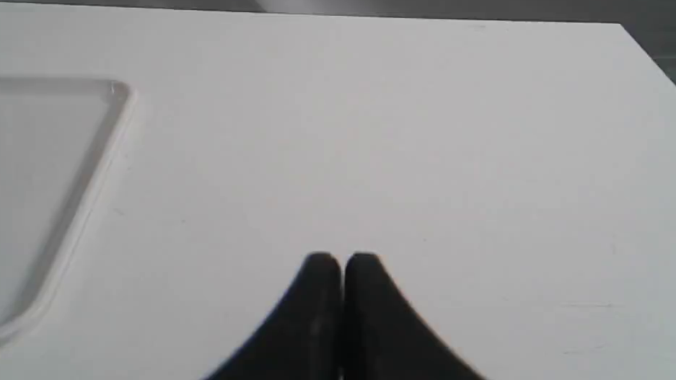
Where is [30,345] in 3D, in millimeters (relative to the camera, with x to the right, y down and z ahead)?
(-148, 75, 316)

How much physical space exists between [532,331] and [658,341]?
69 mm

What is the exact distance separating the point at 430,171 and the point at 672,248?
0.16m

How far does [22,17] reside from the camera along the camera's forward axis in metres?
0.62

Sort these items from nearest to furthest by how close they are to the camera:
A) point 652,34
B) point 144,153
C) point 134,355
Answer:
point 134,355, point 144,153, point 652,34

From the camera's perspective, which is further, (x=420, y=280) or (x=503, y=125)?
(x=503, y=125)

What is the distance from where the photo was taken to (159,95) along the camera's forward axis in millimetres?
521

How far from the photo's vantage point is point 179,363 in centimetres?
31.6

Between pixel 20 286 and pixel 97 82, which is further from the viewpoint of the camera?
pixel 97 82

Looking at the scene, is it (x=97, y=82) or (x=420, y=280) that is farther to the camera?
(x=97, y=82)

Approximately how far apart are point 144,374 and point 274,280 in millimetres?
87

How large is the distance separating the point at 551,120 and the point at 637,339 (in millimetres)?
237

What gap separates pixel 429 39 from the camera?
66.6 cm

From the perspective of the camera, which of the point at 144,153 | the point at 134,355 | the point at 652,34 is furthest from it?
the point at 652,34

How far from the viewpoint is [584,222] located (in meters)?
0.43

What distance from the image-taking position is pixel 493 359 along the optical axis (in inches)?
13.16

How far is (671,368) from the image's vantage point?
34.1 cm

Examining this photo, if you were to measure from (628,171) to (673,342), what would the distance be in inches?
6.74

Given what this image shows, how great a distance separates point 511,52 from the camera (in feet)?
2.15

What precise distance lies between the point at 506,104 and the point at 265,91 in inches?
8.26

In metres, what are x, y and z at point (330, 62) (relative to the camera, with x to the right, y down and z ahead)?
(-0.007, -0.120, 0.602)

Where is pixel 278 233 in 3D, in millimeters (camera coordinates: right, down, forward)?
(-37, 27, 399)

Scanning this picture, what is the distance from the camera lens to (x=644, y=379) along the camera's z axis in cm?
33.3
